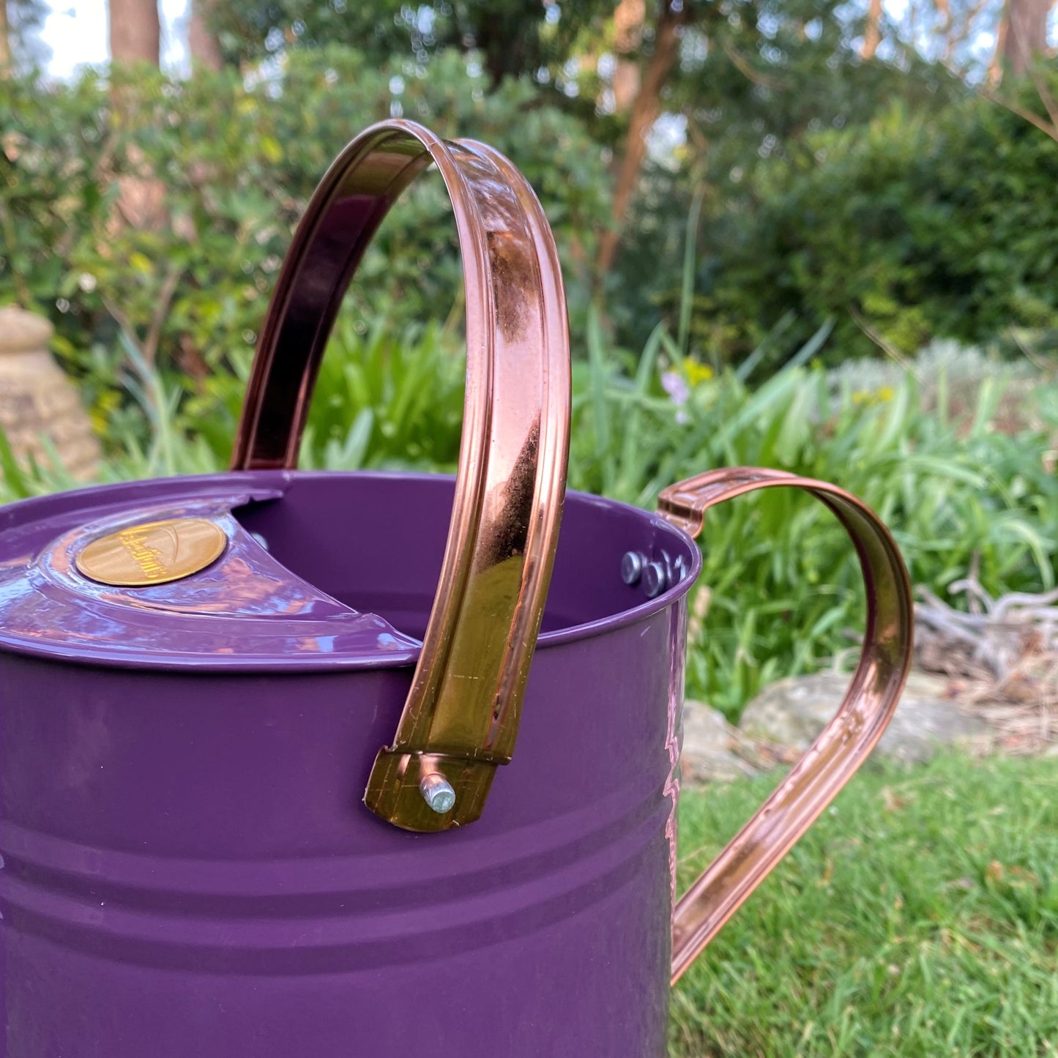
Which would the camera see as farther away: the gold logo sticker at column 152, row 553 or the spot at pixel column 162, row 721?
the gold logo sticker at column 152, row 553

For this image, is the spot at pixel column 123, row 704 less than 500 mm away from the camera?
yes

Now determine: the spot at pixel column 279, row 372 or the spot at pixel column 80, row 714, which is farther from the camera?
the spot at pixel column 279, row 372

